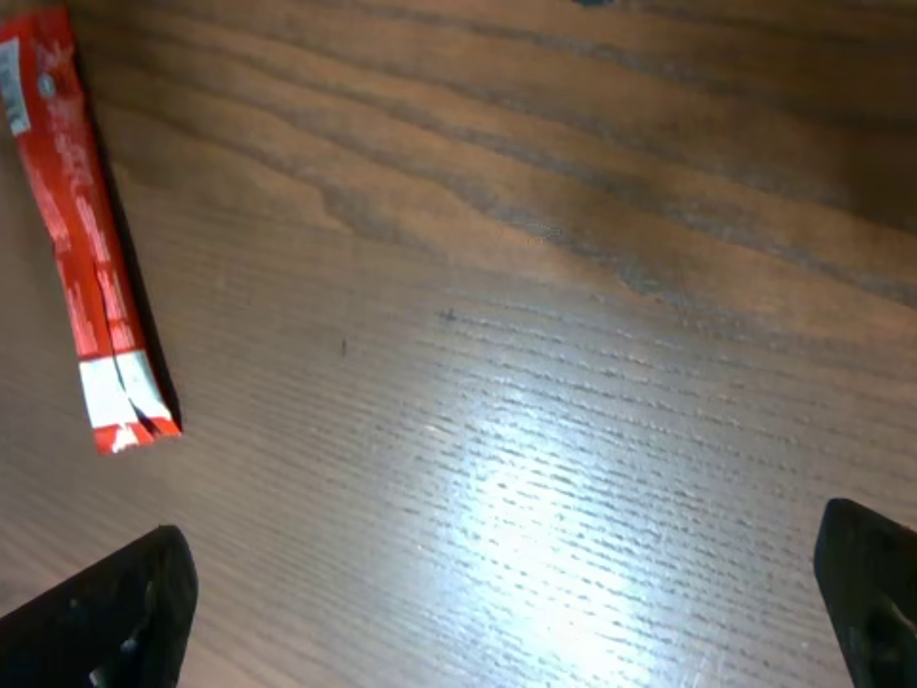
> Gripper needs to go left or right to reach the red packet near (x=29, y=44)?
left
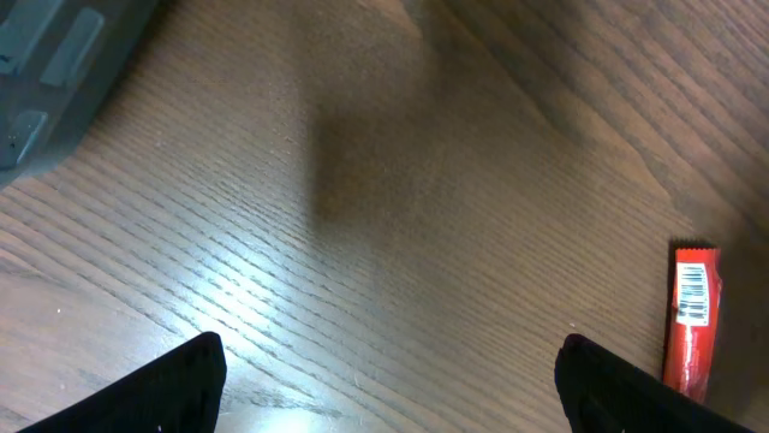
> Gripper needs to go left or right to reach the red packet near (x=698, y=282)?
right
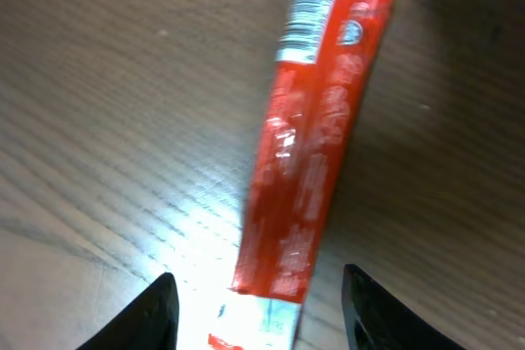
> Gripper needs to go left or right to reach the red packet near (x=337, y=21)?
right
